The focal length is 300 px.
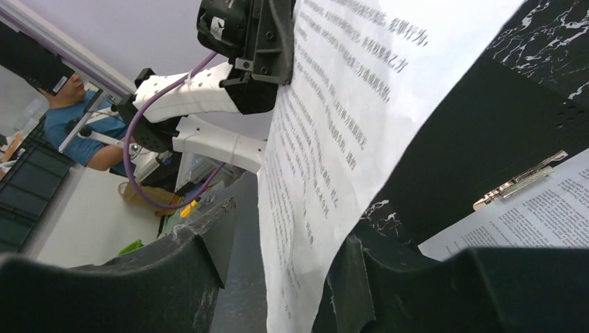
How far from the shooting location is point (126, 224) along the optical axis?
95.37 inches

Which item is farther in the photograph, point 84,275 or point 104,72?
point 104,72

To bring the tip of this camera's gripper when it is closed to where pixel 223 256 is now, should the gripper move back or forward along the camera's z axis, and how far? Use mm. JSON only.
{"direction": "back", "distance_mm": 30}

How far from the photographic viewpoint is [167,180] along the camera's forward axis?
4.859ft

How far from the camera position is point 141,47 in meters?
0.714

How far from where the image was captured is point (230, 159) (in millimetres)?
570

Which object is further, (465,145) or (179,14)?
(179,14)

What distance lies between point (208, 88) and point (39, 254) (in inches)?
86.53

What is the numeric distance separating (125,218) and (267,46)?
2.625 m

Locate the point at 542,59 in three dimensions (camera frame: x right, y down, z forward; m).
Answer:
(0.422, -0.189, 0.509)

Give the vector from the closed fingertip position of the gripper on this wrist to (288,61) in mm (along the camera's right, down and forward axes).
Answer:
(3, -92, 58)

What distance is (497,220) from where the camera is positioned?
41.5 cm

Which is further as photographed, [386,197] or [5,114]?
[5,114]

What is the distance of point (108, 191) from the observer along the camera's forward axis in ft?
7.989

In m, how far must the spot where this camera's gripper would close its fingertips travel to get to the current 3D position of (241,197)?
0.737

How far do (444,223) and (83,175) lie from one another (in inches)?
104.88

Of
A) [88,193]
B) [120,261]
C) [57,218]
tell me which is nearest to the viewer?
[120,261]

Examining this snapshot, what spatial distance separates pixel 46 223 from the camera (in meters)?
2.001

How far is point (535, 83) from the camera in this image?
0.491m

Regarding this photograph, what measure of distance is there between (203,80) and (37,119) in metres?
2.605

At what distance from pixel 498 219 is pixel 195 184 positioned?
94.7cm

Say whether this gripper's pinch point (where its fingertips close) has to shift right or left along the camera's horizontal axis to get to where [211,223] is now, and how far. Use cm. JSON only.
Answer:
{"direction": "left", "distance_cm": 2.1}

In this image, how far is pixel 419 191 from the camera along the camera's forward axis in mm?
519

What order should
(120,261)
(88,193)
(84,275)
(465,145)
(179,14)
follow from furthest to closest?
1. (88,193)
2. (179,14)
3. (465,145)
4. (120,261)
5. (84,275)

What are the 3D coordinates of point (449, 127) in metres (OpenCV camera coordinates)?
(0.283, -0.077, 0.550)

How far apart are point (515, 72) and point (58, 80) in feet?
3.470

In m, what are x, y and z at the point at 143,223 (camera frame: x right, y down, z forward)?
(-1.286, 0.453, 2.540)
